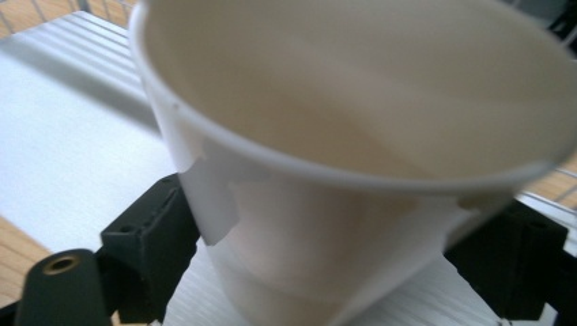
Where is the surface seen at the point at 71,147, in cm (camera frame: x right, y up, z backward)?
(-11.6, 0.8, -15.8)

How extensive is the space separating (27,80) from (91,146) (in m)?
0.080

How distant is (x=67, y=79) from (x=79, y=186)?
0.310 ft

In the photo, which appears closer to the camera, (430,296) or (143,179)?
(430,296)

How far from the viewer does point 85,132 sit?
0.165 m

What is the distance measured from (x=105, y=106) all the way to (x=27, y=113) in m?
0.041

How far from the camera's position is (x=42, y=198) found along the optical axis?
0.450ft

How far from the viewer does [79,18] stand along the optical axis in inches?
9.54

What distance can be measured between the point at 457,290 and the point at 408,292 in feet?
0.073

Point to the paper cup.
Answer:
[354, 155]

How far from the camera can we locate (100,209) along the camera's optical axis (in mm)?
136

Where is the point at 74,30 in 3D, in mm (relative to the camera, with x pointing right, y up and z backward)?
(-168, 104, -231)

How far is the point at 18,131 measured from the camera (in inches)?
6.38

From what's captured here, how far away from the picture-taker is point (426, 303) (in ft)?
0.398

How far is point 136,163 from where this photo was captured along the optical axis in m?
0.155

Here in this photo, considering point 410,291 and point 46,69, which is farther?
point 46,69

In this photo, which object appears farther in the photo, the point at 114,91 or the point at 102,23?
the point at 102,23

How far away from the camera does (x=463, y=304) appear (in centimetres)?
12.2
